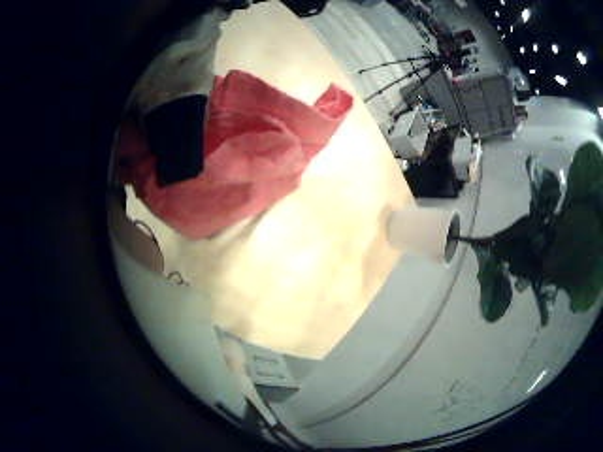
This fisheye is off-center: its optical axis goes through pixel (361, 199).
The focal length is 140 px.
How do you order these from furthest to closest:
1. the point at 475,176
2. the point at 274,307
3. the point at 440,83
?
the point at 440,83, the point at 475,176, the point at 274,307

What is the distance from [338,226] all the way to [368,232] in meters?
0.112

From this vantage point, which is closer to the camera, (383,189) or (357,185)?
(357,185)

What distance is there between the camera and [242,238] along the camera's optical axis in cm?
23.2

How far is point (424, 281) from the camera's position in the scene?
791 millimetres

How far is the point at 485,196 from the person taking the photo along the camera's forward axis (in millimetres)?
969

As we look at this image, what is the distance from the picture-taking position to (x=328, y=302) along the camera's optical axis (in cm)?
35.9

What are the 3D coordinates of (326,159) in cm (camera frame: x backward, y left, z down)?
(-34.7, 8.9, -10.2)

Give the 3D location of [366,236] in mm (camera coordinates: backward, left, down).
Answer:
(-438, -14, 118)

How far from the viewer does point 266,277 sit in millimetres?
260

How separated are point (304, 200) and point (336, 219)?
3.93 inches

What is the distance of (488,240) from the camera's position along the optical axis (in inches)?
11.25

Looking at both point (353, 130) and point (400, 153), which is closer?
point (353, 130)

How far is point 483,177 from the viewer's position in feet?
3.647

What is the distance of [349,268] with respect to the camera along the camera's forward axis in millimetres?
402

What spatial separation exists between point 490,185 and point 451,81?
1.300m

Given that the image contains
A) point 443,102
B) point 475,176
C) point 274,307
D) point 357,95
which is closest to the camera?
point 274,307

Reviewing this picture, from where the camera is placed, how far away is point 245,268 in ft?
0.763

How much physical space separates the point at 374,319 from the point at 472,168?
133.4 cm

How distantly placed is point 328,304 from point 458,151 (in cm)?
127.8

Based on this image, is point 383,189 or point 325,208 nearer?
point 325,208

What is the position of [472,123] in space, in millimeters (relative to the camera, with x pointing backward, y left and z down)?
(-1381, -1418, -976)

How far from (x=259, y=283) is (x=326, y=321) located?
254 mm
